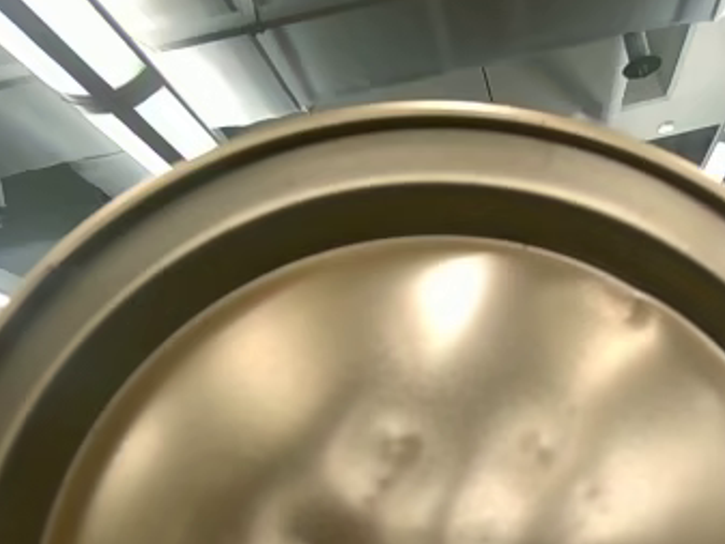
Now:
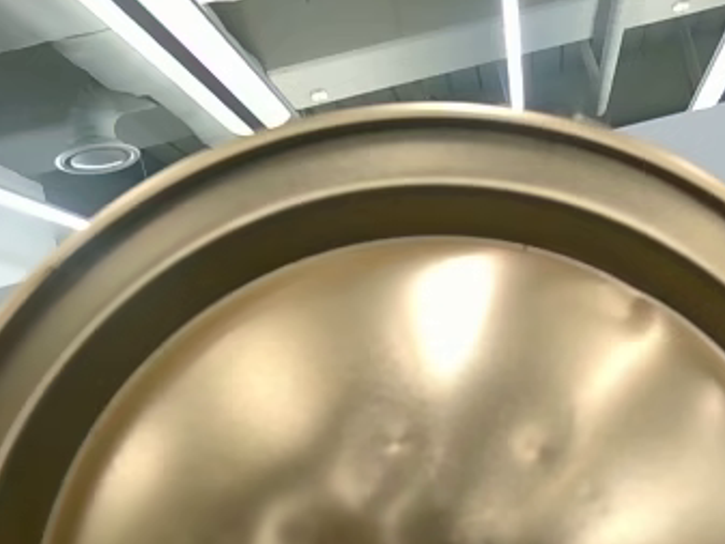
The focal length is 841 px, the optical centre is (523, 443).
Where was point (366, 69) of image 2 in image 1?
hidden
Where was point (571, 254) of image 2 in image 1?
moved
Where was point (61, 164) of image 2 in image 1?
hidden
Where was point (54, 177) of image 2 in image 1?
hidden
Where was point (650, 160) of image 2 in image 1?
moved
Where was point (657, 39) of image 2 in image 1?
hidden
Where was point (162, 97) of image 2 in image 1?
hidden
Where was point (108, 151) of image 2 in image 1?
hidden
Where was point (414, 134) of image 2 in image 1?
moved
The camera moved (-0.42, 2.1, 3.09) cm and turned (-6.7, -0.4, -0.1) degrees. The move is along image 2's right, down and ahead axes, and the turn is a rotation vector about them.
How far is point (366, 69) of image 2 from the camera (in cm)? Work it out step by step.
Match in image 1: hidden, so can't triangulate
Estimated depth ≈ 443.0 cm
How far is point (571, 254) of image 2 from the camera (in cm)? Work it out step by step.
Match in image 1: it moved, so can't triangulate
Estimated depth ≈ 15.4 cm
